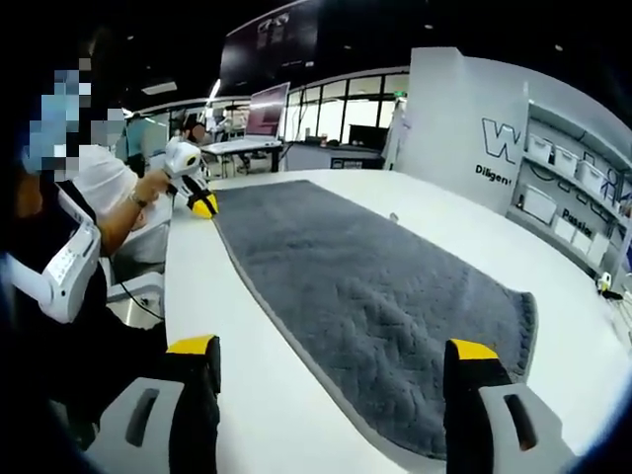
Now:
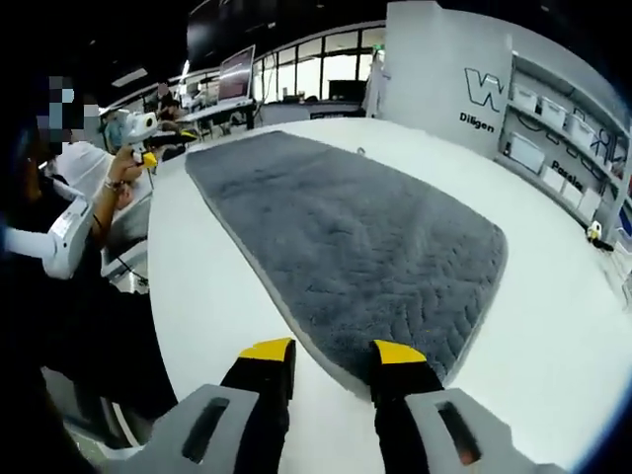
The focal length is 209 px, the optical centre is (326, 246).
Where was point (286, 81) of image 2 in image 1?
[309, 121]
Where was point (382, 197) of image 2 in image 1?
[424, 280]
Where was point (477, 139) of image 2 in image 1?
[491, 192]
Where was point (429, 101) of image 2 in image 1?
[446, 152]
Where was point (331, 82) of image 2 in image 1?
[352, 127]
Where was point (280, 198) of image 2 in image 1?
[321, 276]
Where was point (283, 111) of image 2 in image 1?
[305, 152]
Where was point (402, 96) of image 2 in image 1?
[421, 146]
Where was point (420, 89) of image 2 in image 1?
[438, 140]
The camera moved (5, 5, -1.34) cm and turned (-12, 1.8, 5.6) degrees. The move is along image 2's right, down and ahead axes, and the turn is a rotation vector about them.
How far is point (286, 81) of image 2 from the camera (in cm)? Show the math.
Same point in image 1: (309, 121)
Lens distortion: too large to triangulate
Depth by eye: about 419.0 cm
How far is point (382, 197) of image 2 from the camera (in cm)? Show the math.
Same point in image 1: (424, 280)
Lens distortion: too large to triangulate
Depth by eye: about 29.6 cm
